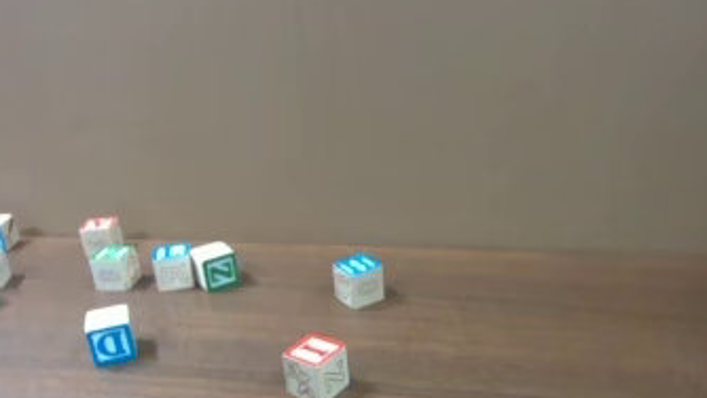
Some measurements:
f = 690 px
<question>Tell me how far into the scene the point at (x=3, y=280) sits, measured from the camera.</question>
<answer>62.3 cm</answer>
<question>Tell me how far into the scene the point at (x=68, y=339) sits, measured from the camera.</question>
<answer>52.0 cm</answer>
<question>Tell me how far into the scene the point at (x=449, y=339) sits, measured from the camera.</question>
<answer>47.6 cm</answer>
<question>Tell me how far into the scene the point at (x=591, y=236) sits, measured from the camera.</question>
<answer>59.3 cm</answer>
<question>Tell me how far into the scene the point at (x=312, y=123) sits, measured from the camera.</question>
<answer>62.3 cm</answer>
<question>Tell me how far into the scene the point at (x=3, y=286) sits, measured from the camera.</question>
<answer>62.2 cm</answer>
